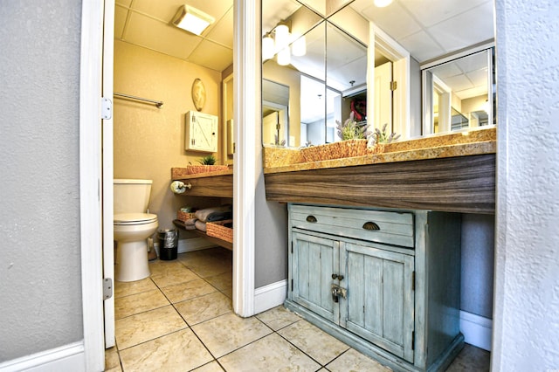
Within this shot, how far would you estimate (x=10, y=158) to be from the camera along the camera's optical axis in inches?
31.4

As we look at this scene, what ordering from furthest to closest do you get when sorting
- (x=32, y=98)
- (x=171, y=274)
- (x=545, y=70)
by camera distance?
(x=171, y=274) > (x=32, y=98) > (x=545, y=70)

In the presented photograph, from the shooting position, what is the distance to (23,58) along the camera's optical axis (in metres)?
0.82

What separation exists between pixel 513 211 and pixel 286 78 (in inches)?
58.0

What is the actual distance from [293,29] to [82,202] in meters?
1.56

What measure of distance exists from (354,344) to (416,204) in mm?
721

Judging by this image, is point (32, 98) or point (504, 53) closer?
point (504, 53)

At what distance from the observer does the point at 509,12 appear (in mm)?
429

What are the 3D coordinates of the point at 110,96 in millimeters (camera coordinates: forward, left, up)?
(1048, 754, 400)

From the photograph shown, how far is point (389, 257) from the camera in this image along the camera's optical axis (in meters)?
0.96

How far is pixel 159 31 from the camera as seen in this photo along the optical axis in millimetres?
2211

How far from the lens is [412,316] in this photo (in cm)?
90

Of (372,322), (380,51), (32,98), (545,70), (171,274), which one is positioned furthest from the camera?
(171,274)

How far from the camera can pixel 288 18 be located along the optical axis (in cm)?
154

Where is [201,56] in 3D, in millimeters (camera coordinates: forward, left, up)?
(2629, 875, 1453)

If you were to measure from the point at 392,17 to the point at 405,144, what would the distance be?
0.72m

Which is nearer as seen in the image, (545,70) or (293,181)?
(545,70)

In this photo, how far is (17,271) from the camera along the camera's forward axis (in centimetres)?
81

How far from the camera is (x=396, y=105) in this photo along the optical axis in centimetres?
137

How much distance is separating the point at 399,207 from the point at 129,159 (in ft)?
8.22

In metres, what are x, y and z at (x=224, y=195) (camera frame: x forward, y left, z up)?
(1.80, 0.42, -0.07)

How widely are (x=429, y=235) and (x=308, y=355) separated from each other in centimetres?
72
